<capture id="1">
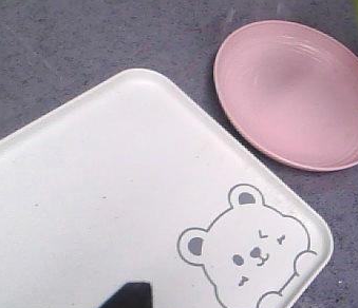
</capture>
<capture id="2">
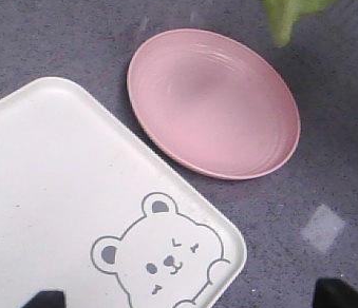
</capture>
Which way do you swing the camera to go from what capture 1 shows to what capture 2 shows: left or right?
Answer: right
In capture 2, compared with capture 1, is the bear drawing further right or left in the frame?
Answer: left
